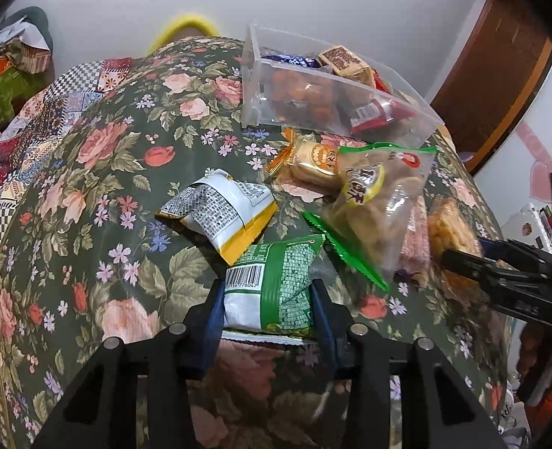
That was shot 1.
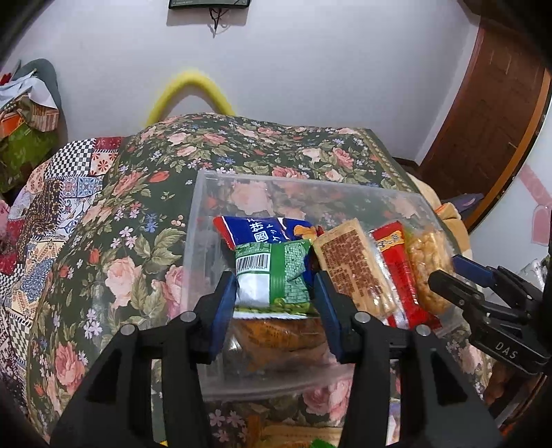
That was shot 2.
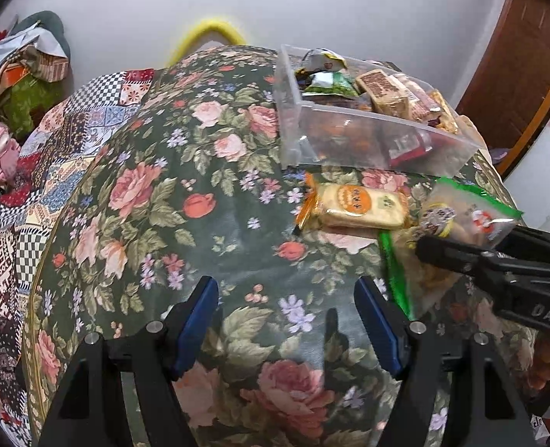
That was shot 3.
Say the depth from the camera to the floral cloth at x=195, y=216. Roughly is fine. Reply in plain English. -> About 19 centimeters from the camera.
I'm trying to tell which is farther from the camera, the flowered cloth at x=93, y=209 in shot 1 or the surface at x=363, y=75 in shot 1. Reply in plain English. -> The surface at x=363, y=75 in shot 1 is further.
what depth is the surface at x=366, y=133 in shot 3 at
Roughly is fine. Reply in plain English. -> Somewhere near 19 centimeters.
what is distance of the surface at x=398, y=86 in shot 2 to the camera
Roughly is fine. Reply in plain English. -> I'd estimate 116 centimeters.
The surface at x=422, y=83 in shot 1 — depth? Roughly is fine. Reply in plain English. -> Somewhere near 151 centimeters.
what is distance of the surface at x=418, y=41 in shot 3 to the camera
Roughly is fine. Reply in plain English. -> Somewhere near 108 centimeters.
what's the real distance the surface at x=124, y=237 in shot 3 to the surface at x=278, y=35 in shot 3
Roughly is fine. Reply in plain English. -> About 138 centimeters, straight-line.
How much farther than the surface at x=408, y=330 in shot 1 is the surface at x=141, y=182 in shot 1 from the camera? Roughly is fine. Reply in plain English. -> About 3 centimeters further away.
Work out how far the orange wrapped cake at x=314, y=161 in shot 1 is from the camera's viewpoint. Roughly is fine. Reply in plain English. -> Looks like 17 centimeters.
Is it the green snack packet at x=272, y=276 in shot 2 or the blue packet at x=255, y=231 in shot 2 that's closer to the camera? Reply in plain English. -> It's the green snack packet.
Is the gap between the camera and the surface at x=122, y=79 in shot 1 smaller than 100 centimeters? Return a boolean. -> True
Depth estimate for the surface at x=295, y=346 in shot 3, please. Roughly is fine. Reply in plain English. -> 14 centimeters or so.
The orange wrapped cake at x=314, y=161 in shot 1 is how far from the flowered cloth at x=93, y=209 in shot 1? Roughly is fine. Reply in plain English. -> The distance is about 18 centimeters.
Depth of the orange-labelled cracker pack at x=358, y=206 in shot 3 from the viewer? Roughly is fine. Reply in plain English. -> Maybe 18 centimeters.
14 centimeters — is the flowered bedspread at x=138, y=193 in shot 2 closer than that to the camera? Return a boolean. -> False
